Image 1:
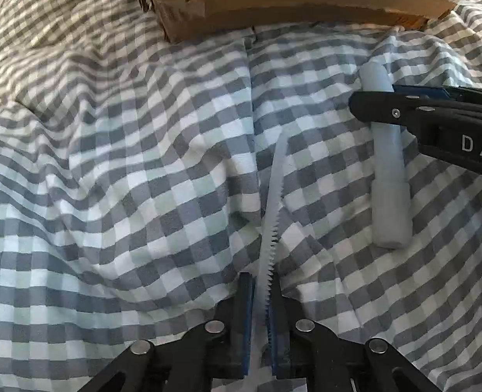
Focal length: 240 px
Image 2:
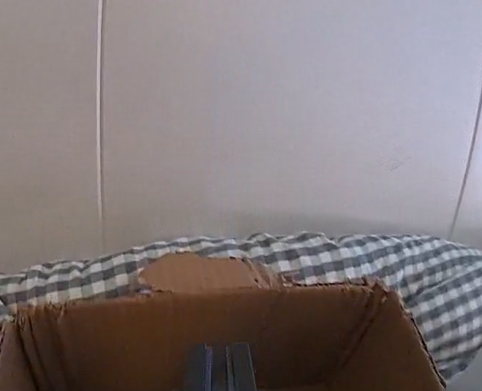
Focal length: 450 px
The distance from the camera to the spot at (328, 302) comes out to 30cm.
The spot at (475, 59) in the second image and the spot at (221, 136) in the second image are 29cm apart.
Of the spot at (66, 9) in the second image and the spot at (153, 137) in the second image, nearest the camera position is the spot at (66, 9) in the second image.
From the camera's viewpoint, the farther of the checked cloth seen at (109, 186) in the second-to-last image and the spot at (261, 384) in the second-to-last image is the checked cloth seen at (109, 186) in the second-to-last image.
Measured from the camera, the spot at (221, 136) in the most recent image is 39cm away.
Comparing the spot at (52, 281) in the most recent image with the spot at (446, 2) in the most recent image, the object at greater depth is the spot at (446, 2) in the most recent image.
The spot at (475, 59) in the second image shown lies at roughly 43cm from the camera.
